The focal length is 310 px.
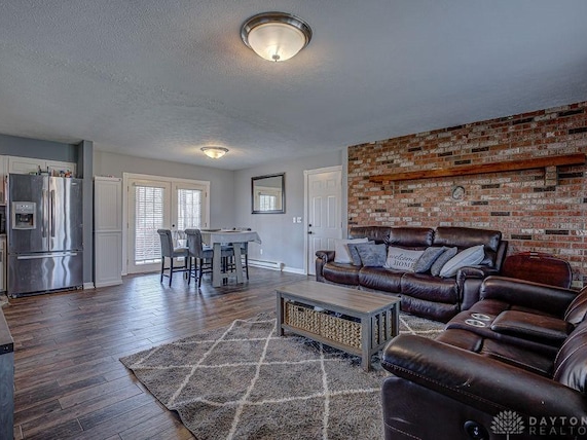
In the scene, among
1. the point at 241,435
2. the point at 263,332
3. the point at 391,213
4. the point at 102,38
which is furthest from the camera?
the point at 391,213

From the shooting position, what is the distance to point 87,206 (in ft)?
16.7

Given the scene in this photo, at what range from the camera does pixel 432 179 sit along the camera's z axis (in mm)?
4633

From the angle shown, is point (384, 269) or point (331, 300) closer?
point (331, 300)

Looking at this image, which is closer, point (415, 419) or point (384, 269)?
point (415, 419)

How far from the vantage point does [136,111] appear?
3.66m

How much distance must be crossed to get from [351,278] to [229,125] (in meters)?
2.64

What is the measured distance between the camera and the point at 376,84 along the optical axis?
3.01m

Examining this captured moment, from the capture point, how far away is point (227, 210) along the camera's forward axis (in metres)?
8.00

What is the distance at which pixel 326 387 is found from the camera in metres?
2.15

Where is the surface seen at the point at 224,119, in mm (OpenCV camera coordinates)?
(-888, -1289, 4009)

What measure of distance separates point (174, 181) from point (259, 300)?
388 centimetres

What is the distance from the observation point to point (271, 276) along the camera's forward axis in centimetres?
618

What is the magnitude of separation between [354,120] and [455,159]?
5.09 feet

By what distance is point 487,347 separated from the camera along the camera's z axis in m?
1.74

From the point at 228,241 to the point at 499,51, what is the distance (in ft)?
13.4

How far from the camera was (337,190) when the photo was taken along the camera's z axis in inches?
231

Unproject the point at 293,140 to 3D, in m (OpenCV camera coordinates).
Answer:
(0.00, -1.30, 5.11)

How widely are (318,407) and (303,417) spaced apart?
14 cm

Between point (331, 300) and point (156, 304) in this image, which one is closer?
point (331, 300)

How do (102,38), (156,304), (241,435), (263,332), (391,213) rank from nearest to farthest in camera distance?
(241,435)
(102,38)
(263,332)
(156,304)
(391,213)

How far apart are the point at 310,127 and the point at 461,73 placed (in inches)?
79.9

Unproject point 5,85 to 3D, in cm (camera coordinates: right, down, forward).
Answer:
(-276, -128, 292)
